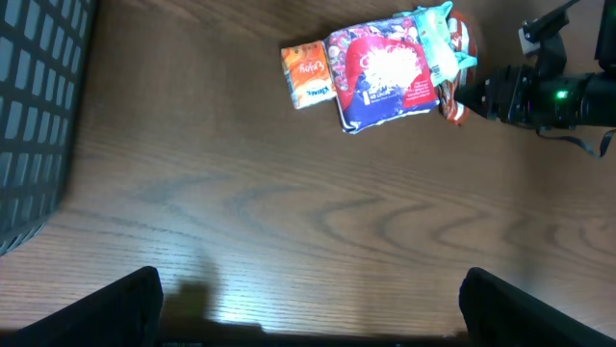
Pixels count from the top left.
### Pixel (583, 251) or pixel (235, 280): which one is nearer the camera?
pixel (235, 280)

### Tell me the distance from the camera to pixel (252, 52). No need to be exact.
roughly 0.40 m

### Check: pixel (71, 75) nearer than 0.13 m to camera? (Y/N)
N

### Please determine how far apart pixel (71, 75) and pixel (346, 38) are. No need to be exact.
roughly 0.30 m

### Give me the depth of pixel (398, 107). No need to be exact.
roughly 0.40 m

### Quick check: how far is pixel (583, 251) from pixel (398, 107)? No need to be exact.
roughly 0.47 m

